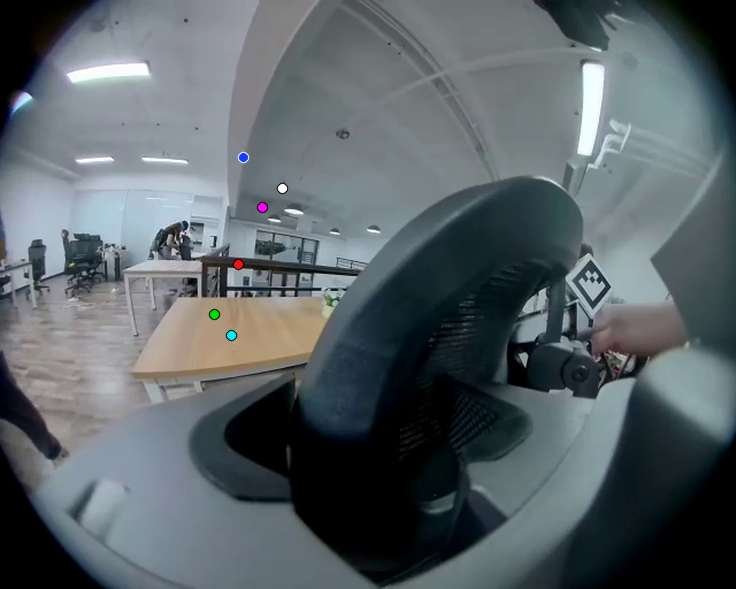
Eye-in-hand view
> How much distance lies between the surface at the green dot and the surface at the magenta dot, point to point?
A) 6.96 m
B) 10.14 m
A
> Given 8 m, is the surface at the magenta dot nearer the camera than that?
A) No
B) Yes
B
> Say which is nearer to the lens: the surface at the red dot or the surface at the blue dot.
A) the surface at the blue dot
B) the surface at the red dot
B
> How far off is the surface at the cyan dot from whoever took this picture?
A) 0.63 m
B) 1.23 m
A
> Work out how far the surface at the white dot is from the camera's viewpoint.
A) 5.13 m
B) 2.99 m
A
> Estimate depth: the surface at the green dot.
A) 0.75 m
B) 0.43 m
A
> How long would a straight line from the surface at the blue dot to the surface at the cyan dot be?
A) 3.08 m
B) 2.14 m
B
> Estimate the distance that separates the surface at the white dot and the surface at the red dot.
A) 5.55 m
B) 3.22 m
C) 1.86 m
A
